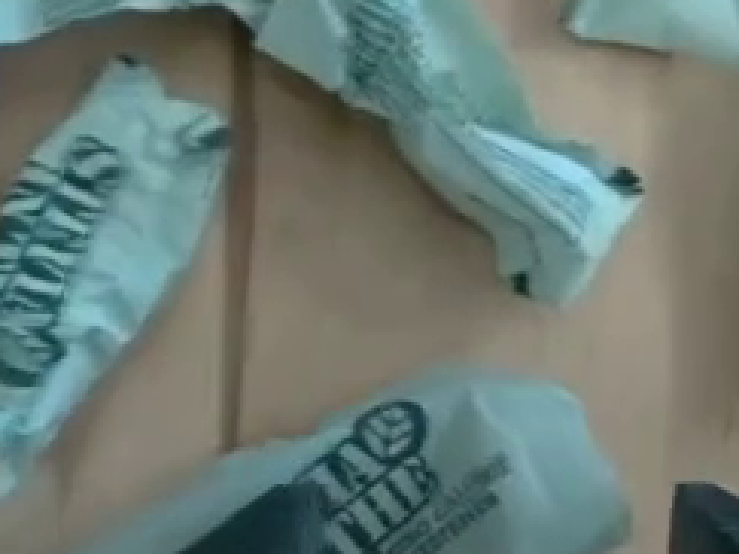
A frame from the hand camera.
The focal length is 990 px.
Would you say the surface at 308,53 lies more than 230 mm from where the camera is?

Nope.

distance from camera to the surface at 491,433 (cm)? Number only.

11.3

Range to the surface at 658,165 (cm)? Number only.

13.5

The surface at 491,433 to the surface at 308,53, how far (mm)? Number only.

50

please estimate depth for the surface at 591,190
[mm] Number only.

123

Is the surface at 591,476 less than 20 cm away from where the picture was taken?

Yep.

